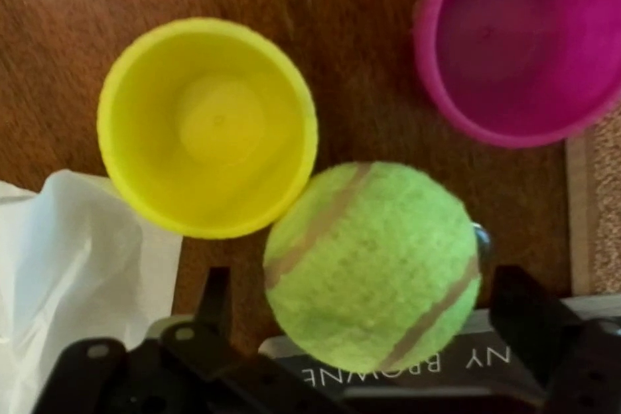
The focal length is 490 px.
Turn this picture upside down. Is the yellow-green tennis ball then on the right or left of the yellow cup at (219, 119)? left
Would the left-right distance between the yellow-green tennis ball and the yellow cup at (219, 119) start shrinking if the yellow-green tennis ball rolled toward the left of the picture? yes
For someone looking through this camera's viewfinder, is the magenta cup at (488, 35) on their right or left? right
